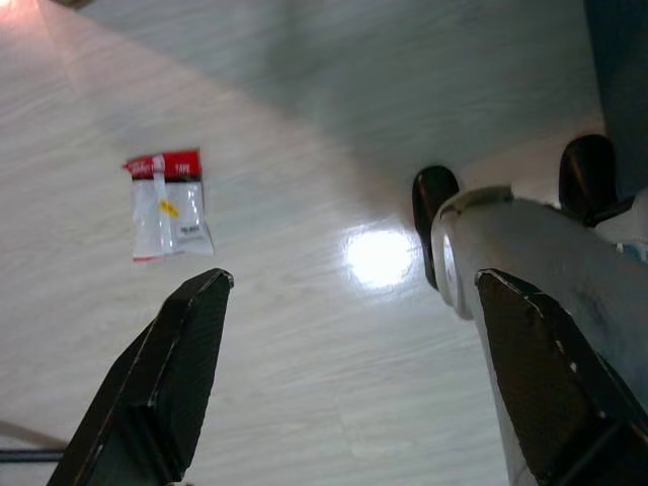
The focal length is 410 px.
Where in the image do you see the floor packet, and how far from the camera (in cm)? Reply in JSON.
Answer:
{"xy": [167, 203], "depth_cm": 63.5}

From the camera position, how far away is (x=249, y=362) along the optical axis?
0.701m

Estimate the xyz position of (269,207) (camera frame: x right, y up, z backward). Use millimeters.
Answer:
(-89, 52, -632)

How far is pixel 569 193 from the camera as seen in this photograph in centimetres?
57.7

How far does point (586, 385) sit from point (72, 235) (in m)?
0.761

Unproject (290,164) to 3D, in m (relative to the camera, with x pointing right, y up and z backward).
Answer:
(-0.057, 0.115, -0.617)

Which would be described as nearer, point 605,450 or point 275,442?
point 605,450

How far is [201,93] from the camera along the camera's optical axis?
0.605 metres

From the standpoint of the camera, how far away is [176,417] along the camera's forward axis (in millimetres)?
73

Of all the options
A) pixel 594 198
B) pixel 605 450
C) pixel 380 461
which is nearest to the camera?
pixel 605 450

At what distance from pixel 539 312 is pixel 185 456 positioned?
0.240ft

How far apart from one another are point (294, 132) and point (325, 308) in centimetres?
27.9

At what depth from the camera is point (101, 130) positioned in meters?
0.628

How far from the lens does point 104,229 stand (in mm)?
663

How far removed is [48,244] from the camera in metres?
0.680

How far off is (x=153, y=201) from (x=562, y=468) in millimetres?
655

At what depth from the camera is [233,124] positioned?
609 millimetres

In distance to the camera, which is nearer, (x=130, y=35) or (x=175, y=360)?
(x=175, y=360)
